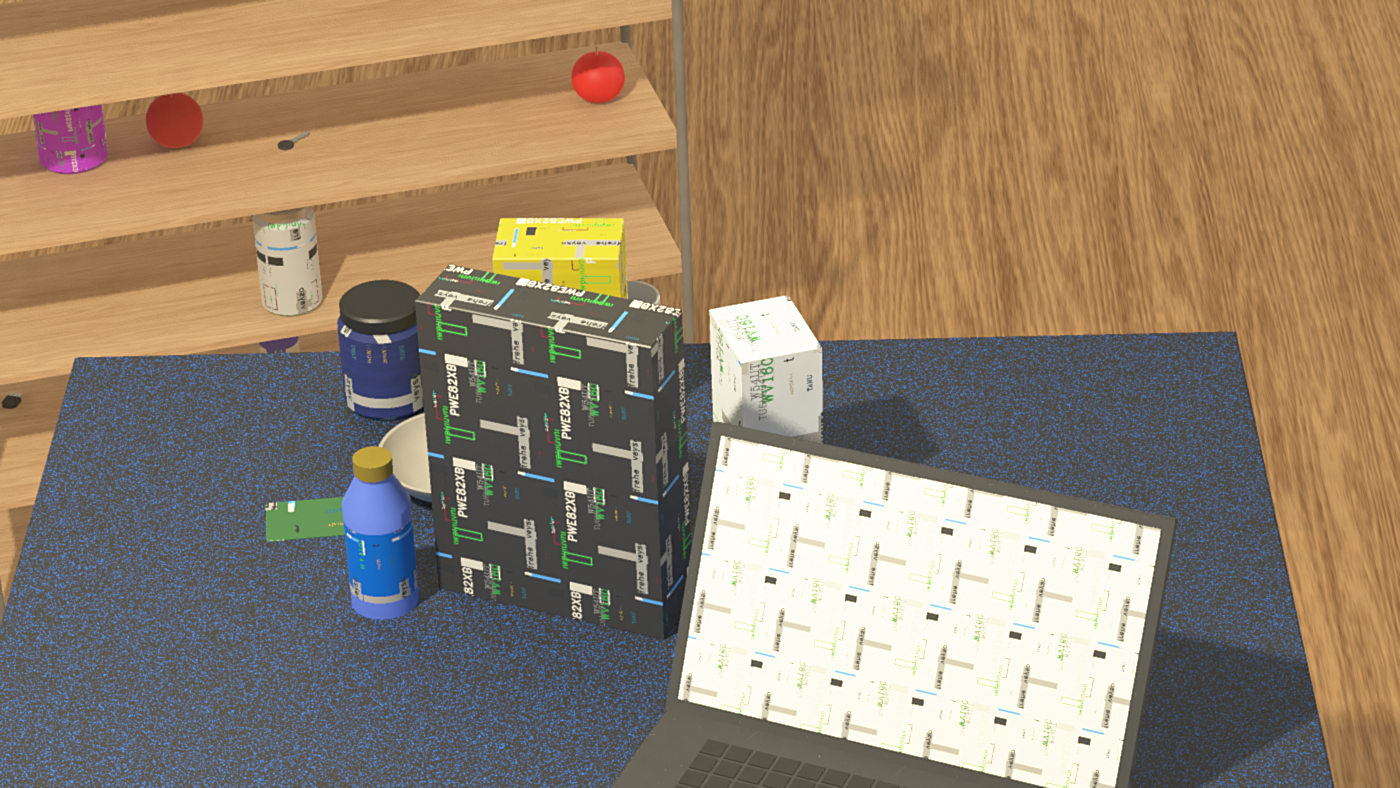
The card at column 304, row 519 lies at roughly 9.9 ft from the camera.
Measured from the camera, the farther of the spot at pixel column 1167, row 55 and the jar at column 380, row 349 is the spot at pixel column 1167, row 55.
The camera is separated from the spot at pixel column 739, row 787 by 8.8 ft.
Straight-line distance, the card at column 304, row 519 to the bottle at column 379, row 538: 0.6 ft.
